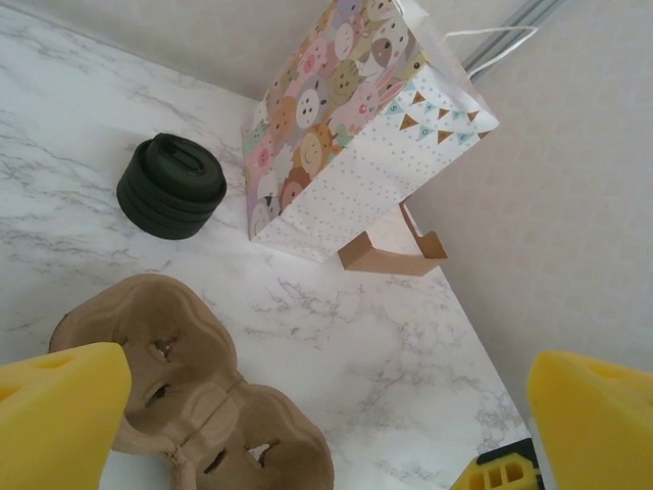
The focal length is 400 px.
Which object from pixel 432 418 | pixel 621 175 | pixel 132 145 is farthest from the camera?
pixel 621 175

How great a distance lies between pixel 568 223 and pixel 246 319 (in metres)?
0.588

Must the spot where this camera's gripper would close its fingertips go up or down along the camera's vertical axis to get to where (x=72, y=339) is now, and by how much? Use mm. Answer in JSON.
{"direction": "down", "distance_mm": 27}

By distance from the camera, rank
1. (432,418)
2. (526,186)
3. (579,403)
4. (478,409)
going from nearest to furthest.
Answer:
1. (579,403)
2. (432,418)
3. (478,409)
4. (526,186)

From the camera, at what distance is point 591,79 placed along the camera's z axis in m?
0.671

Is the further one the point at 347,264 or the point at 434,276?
the point at 434,276

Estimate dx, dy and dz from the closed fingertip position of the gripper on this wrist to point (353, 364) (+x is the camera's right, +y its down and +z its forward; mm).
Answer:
(32, 111, 367)

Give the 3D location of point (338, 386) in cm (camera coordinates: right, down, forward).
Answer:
(1.4, 15.4, 42.8)

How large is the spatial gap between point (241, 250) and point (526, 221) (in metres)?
0.550

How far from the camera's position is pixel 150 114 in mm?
468

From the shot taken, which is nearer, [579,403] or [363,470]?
[579,403]

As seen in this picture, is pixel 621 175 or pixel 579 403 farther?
pixel 621 175

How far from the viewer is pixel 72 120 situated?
39.0cm

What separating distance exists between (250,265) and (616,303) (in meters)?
0.587

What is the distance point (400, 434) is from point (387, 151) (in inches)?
12.32

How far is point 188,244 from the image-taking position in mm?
401

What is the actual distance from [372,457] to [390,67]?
0.376 m

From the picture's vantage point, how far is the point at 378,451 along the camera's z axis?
1.357 ft

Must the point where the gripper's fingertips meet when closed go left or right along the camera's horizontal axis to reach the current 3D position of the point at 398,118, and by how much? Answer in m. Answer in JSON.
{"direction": "right", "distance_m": 0.064}

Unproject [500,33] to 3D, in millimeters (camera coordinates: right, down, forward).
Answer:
(332, -398, 750)

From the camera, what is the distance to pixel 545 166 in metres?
0.716

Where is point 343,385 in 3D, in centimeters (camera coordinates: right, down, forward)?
(2.0, 15.4, 43.4)

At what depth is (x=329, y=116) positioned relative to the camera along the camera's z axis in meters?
0.396

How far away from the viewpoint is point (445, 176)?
848 mm

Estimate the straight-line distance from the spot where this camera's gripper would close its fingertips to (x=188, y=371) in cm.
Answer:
24.0

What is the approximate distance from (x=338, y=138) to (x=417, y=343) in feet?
1.099

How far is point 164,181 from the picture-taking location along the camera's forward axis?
1.138 feet
